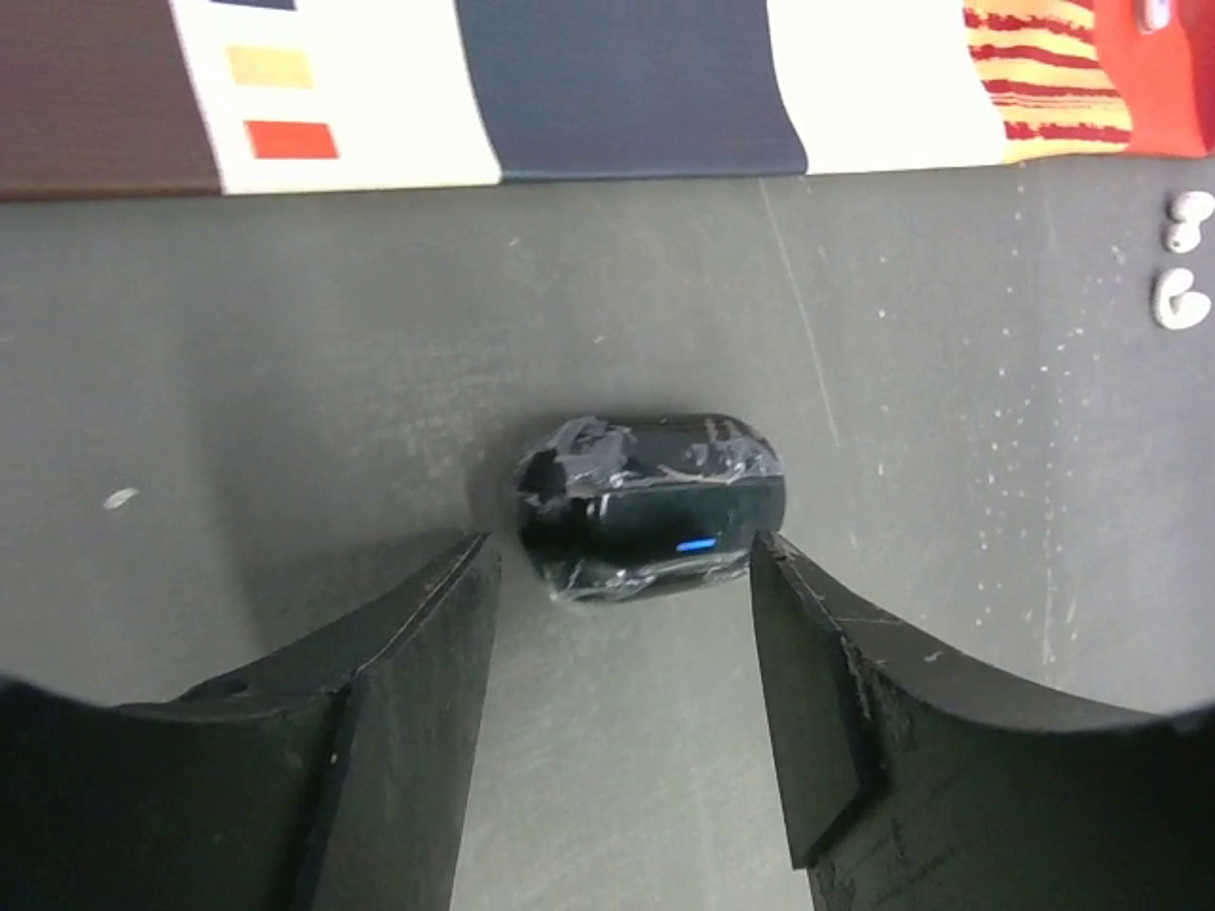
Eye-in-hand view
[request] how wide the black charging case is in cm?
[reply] 3.6 centimeters
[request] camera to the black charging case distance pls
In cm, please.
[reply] 14.7 centimeters
